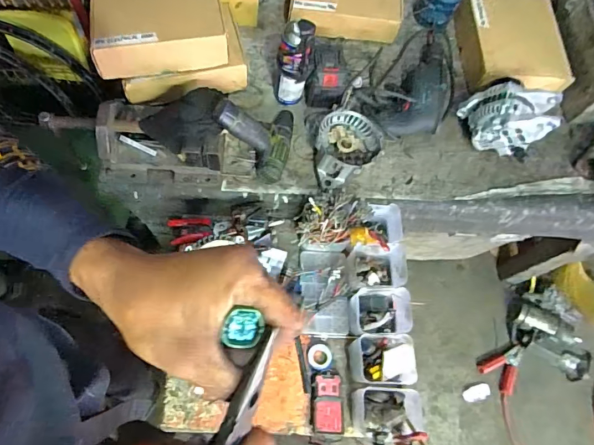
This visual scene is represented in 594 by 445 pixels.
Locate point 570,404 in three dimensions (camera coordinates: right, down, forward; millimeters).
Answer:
(874, 586, 1423)

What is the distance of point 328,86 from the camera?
0.919 metres

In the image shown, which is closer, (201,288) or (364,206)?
(201,288)

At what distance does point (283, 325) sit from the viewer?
23.6 cm

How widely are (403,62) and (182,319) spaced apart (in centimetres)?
101.1

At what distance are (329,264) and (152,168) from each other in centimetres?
43.6

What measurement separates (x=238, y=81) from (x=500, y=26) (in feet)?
2.175

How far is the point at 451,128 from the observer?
1024mm

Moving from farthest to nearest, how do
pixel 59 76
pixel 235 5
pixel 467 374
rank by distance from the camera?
pixel 467 374 → pixel 59 76 → pixel 235 5

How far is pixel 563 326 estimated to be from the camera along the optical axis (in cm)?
142.2

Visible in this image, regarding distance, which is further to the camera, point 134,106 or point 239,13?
point 239,13

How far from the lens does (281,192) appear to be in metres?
0.906

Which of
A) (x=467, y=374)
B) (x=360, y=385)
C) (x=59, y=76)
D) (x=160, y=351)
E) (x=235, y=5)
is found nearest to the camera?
(x=160, y=351)

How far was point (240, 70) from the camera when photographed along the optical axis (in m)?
0.917

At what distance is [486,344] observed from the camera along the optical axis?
4.775 feet

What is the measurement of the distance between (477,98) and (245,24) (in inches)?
23.80

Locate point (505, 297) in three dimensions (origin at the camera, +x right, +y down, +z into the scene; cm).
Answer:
(71.7, 26.0, 150.9)

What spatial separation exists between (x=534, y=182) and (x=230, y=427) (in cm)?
98.6

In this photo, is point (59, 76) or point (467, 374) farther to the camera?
point (467, 374)

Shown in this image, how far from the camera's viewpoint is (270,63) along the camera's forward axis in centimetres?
103.8

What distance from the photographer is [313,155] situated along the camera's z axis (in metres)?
0.927

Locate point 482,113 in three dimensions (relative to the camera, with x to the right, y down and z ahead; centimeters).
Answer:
(40.6, -24.2, 95.9)

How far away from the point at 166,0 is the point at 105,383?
2.630 ft
